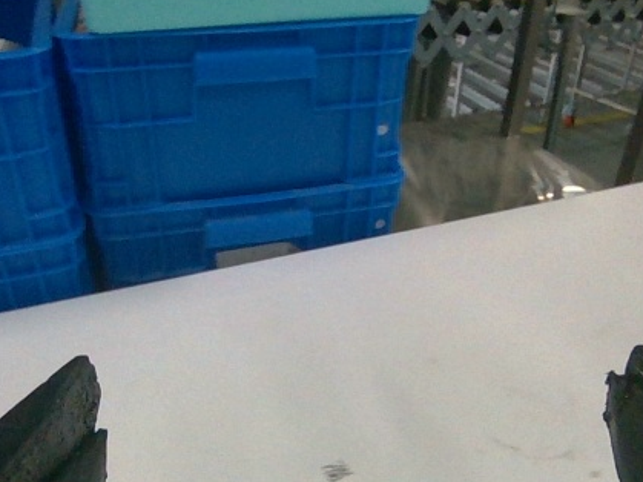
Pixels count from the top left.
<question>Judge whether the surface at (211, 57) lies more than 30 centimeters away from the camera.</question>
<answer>yes</answer>
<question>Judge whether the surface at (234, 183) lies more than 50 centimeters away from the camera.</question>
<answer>yes</answer>
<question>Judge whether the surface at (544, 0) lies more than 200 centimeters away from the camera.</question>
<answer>no</answer>
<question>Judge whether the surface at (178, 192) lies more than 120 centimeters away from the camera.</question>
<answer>no</answer>
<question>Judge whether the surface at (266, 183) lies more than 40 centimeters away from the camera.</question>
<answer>yes</answer>
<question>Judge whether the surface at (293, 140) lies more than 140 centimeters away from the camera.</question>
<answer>no</answer>
